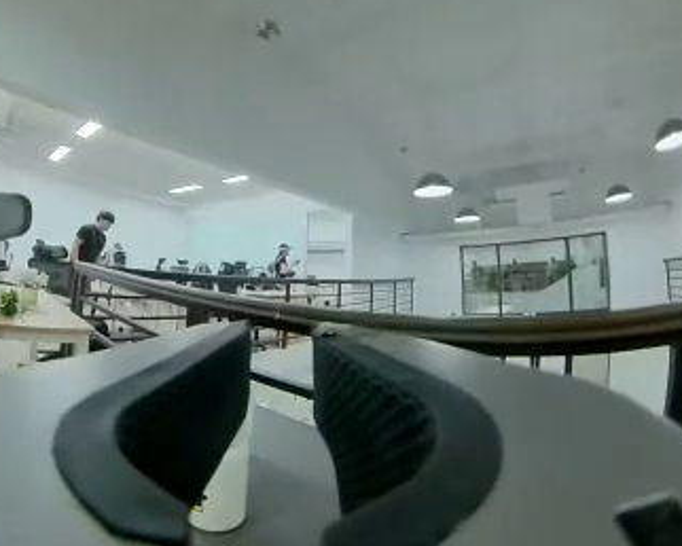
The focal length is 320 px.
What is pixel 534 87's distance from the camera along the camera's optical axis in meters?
3.497

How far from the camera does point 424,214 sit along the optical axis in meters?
7.460

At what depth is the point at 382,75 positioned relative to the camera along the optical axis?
339.7 centimetres

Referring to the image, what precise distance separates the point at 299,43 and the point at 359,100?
131.8 cm

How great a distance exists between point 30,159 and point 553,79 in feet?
29.653

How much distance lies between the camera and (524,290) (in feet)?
23.076

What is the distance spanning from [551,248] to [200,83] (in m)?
7.447

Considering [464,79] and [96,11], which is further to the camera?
[464,79]

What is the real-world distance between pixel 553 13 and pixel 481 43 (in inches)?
32.66

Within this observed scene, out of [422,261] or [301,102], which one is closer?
[301,102]

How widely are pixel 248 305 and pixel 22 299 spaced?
1.432 metres

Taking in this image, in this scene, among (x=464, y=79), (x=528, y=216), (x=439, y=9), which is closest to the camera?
(x=439, y=9)

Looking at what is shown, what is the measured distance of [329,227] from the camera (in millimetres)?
5895

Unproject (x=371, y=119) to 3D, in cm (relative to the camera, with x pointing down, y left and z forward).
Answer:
(-220.8, -51.9, 437.0)

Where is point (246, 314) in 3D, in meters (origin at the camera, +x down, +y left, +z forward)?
(0.141, 0.295, 1.027)

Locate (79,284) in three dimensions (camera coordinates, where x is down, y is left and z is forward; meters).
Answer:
(0.207, 1.812, 1.871)

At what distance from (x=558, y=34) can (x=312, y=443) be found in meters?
4.137

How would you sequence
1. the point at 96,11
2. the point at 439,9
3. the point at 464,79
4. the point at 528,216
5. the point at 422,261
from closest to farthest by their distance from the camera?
the point at 96,11, the point at 439,9, the point at 464,79, the point at 528,216, the point at 422,261

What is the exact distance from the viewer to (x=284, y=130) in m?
3.552

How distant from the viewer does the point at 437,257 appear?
306.75 inches

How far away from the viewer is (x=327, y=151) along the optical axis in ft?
14.120

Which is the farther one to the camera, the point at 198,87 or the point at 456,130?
the point at 456,130

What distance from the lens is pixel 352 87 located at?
11.946 ft
